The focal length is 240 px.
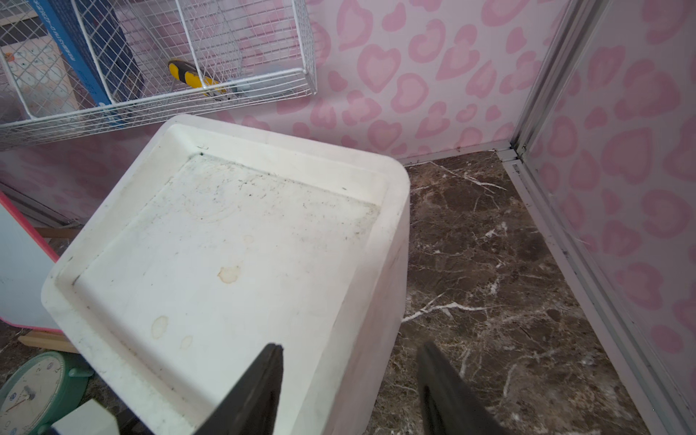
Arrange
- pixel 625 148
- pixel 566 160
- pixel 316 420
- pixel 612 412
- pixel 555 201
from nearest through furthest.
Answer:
pixel 316 420, pixel 612 412, pixel 625 148, pixel 566 160, pixel 555 201

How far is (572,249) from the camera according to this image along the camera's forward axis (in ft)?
1.324

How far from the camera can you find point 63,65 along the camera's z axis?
313 millimetres

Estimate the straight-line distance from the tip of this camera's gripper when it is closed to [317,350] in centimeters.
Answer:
6.4

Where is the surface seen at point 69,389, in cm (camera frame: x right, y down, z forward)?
(-44.2, 25.6, 38.9)

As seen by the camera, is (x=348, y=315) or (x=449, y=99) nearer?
(x=348, y=315)

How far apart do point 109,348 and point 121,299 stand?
3.6 cm

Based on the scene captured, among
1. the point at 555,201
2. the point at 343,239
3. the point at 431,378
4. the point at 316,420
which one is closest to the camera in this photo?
the point at 431,378

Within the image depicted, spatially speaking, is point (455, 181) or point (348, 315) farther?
point (455, 181)

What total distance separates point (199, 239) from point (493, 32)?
0.500 metres

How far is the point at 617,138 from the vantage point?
357 millimetres

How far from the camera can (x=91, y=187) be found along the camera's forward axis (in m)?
0.593

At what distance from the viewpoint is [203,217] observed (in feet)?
0.744

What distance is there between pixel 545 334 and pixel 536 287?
63mm

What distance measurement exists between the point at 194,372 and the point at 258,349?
1.74 inches

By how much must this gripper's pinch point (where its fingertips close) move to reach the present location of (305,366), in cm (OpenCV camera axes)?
(-2.5, 3.3, 5.2)

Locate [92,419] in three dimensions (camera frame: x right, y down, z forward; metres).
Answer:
(-0.166, 0.123, 0.160)

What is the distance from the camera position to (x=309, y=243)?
0.628ft

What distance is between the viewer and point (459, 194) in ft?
1.562

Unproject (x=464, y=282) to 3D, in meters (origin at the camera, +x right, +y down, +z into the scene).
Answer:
(0.190, 0.096, 0.389)

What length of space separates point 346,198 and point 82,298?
23.8cm

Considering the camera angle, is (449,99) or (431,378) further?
(449,99)

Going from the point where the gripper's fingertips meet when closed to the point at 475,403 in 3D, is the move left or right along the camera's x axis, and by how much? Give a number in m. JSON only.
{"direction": "right", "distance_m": 0.034}

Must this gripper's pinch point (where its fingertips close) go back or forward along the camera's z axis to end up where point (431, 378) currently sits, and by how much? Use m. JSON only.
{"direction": "back", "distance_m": 0.017}

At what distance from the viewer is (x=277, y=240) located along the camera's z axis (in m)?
0.199

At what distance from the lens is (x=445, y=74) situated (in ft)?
1.428

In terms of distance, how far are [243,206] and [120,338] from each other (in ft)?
0.415
